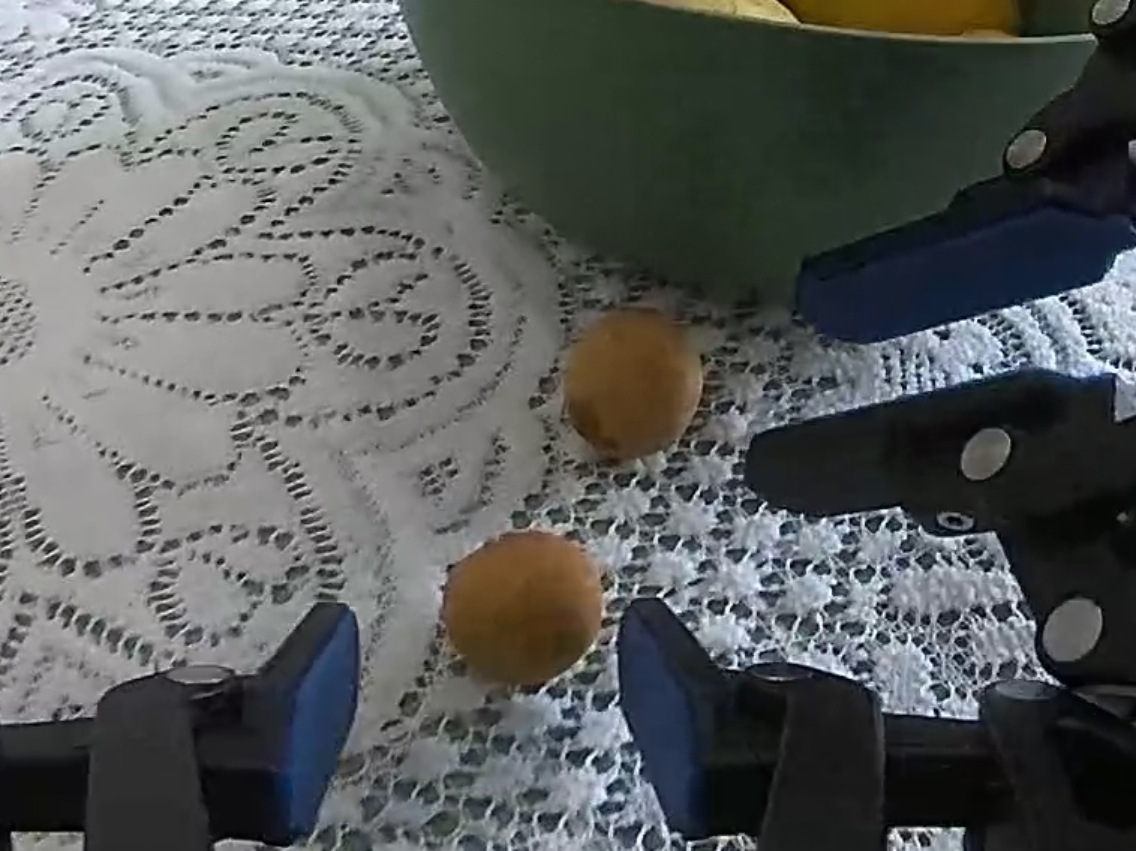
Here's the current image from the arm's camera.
Prompt: Jaw opening for the small brown round fruit at [526, 601]?
A: 24 millimeters B: 12 millimeters
Response: A

Prompt: Q: distance between the green bowl at [709, 155] and the small brown round fruit at [526, 601]?
A: 19 millimeters B: 39 millimeters C: 80 millimeters
Response: C

Prompt: Report the depth value at the small brown round fruit at [526, 601].
A: 115 millimeters B: 162 millimeters
Response: B

